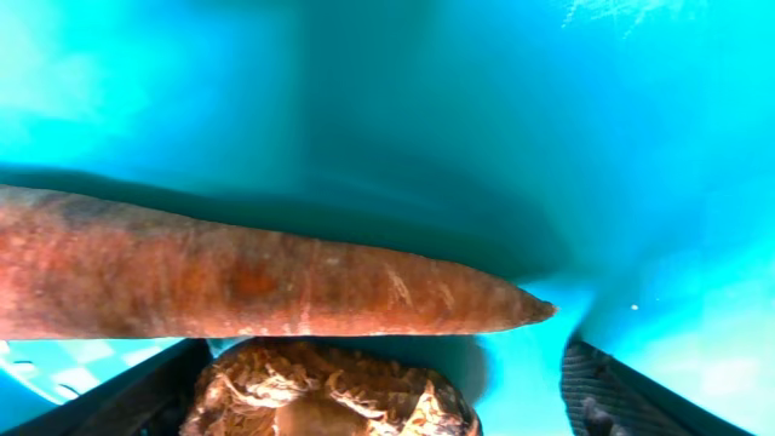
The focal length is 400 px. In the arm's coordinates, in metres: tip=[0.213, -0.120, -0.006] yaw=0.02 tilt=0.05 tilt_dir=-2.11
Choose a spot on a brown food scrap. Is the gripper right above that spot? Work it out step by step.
Brown food scrap: at (286, 388)
Spot straight below the gripper: (385, 352)
Gap right in the picture ≈ -0.018 m
Gap up in the picture ≈ 0.011 m, ignoring height (the point only appears below the landing spot because of the viewpoint)
Picture right, in the arm's axes = (cos(yaw), sin(yaw)) = (cos(0.02), sin(0.02)) = (1.000, 0.020)
Picture up, in the arm's axes = (-sin(yaw), cos(yaw)) = (-0.020, 1.000)
Move = gap right · picture right + gap up · picture up = -0.018 · (1.000, 0.020) + 0.011 · (-0.020, 1.000) = (-0.018, 0.011) m
New position = tip + move = (0.213, -0.120) + (-0.018, 0.011) = (0.195, -0.109) m
Distance to move = √((-0.018)² + 0.011²) = 0.021 m
Lined up (within 0.02 m)? 0.021 ≥ 0.02, so no
